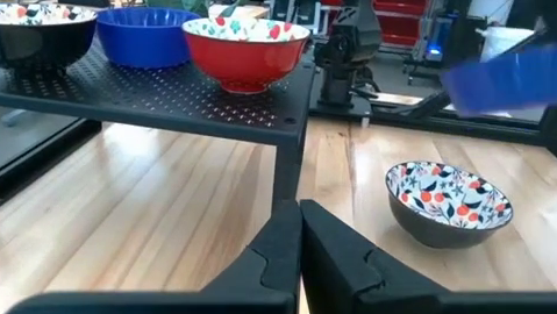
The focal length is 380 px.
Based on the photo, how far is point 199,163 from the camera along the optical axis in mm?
499

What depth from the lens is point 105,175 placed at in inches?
17.82

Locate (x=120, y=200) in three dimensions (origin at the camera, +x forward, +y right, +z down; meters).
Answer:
(0.411, -0.175, 0.048)

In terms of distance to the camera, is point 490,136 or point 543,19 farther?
point 490,136

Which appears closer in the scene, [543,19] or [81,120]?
[543,19]

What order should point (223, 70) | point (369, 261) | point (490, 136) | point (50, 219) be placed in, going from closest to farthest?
point (369, 261)
point (223, 70)
point (50, 219)
point (490, 136)

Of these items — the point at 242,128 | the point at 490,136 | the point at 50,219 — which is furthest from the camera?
the point at 490,136

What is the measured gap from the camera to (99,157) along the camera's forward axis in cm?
48.7

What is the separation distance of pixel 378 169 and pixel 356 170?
0.03 meters

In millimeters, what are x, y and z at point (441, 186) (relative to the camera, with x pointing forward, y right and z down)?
(435, 186, 34)

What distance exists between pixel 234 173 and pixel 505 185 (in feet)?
1.21

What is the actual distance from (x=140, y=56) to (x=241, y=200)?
0.19m

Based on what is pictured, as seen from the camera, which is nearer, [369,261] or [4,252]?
[369,261]

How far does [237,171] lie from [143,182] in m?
0.12

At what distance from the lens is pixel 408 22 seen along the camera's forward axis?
3.83 m

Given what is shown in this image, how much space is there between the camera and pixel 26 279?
0.31 metres

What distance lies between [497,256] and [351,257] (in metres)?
0.39

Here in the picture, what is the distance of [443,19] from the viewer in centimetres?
354.5

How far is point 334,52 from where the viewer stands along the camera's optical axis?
2.034 feet

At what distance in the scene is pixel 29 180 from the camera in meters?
0.43

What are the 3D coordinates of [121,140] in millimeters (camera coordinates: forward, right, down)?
(535, -226, -24)

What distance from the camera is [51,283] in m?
0.31

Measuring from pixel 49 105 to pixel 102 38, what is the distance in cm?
10.9
